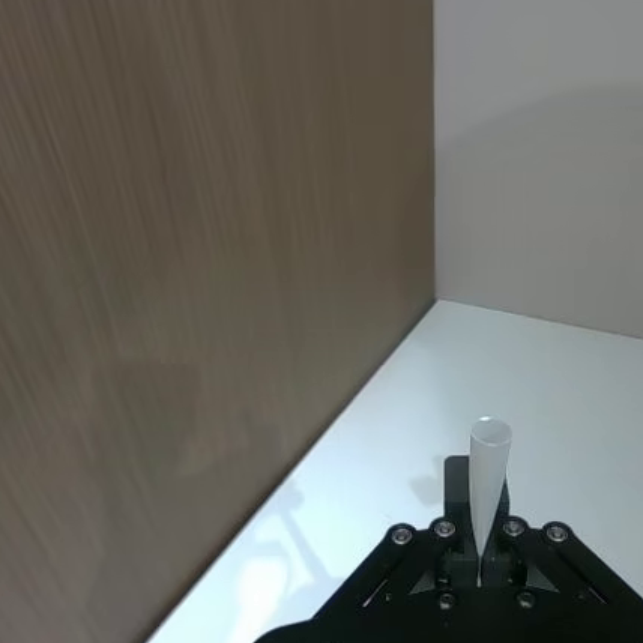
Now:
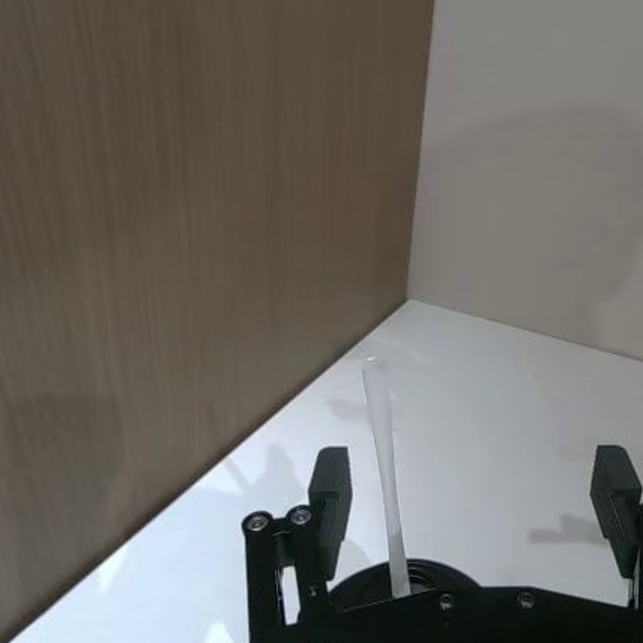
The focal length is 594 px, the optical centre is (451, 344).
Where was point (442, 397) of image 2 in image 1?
[480, 412]
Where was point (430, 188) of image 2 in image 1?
[452, 188]
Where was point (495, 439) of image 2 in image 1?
[535, 457]
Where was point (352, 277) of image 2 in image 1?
[379, 295]
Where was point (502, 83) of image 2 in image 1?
[515, 73]
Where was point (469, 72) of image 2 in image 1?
[479, 66]
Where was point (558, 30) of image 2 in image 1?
[569, 11]
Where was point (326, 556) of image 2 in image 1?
on the gripper
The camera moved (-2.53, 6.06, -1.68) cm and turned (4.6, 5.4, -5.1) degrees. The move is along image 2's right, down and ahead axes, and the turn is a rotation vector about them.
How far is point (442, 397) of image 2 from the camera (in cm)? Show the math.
Same point in image 1: (480, 412)
Lens distortion: small
Without the rotation = (480, 412) rotated by (-4.6, -5.4, 5.1) degrees = (416, 461)
Shift in y = 461 - 397 = 64 px
Pixels from centre = 461 - 344 = 117 px
Depth = (focal length · move down - pixels from centre · move ahead) / shift = (594 · 6.06 - 117 · (-1.68)) / 64 = (3599.64 - (-196.56)) / 64 = 3796.2 / 64 = 59.3 cm
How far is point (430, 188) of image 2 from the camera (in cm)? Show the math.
Same point in image 1: (452, 188)
Lens distortion: small
Without the rotation = (452, 188) rotated by (-4.6, -5.4, 5.1) degrees = (408, 236)
Shift in y = 236 - 188 = 48 px
Pixels from centre = 236 - 344 = -108 px
Depth = (focal length · move down - pixels from centre · move ahead) / shift = (594 · 6.06 - (-108) · (-1.68)) / 48 = (3599.64 - 181.44) / 48 = 3418.2 / 48 = 71.2 cm
